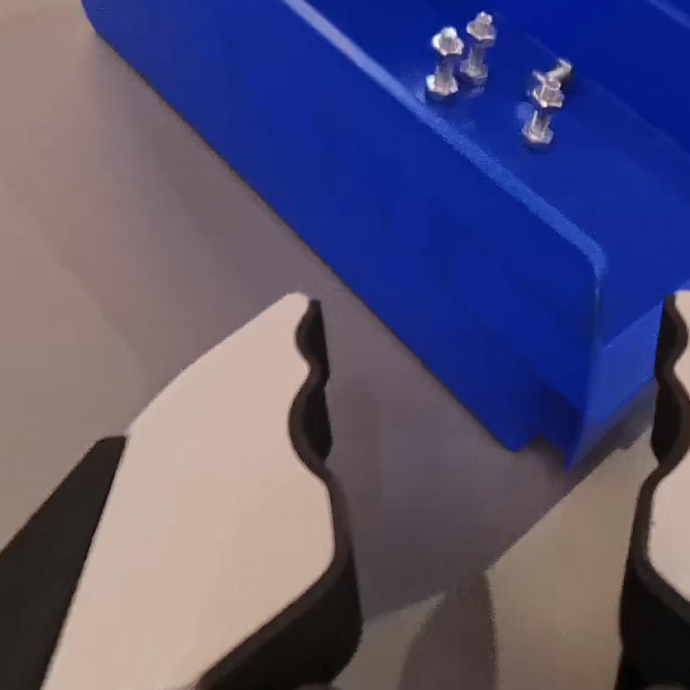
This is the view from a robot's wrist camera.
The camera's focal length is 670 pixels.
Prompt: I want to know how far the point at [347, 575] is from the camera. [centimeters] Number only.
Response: 7.5

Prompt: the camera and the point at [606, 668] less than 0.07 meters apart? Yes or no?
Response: No

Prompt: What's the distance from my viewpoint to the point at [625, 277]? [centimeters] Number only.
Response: 24.6

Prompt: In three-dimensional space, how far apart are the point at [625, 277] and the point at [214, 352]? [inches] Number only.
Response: 7.4

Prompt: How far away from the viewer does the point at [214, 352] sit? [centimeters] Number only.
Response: 11.3

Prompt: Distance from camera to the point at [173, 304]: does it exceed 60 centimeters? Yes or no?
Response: No

